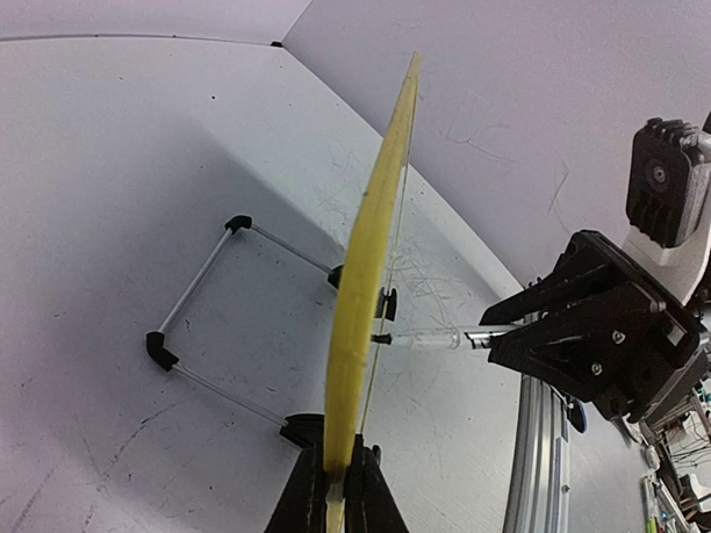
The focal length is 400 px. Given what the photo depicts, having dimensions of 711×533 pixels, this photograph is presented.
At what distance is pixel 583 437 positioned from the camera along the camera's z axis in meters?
0.52

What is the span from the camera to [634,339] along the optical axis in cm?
15.4

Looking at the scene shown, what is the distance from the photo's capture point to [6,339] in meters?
0.15

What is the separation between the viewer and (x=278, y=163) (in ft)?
1.43

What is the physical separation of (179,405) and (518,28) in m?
0.77

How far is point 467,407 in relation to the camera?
38.4 cm

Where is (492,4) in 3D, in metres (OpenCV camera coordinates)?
(0.262, -0.490, 0.600)

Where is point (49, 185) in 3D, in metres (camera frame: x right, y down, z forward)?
(-0.220, -0.058, 0.221)

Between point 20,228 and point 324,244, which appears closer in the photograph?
point 20,228

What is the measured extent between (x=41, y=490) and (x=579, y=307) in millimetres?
264

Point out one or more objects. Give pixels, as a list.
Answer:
- wire stand [196,282]

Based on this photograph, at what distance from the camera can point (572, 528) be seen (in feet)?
1.18

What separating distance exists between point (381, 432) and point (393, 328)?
0.12 metres

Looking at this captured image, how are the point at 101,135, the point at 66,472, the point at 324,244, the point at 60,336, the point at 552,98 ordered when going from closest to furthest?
the point at 66,472 < the point at 60,336 < the point at 101,135 < the point at 324,244 < the point at 552,98

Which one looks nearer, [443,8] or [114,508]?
[114,508]

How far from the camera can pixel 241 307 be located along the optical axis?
28.0cm

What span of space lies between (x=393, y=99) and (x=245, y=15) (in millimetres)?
333

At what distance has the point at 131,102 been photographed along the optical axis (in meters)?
0.33
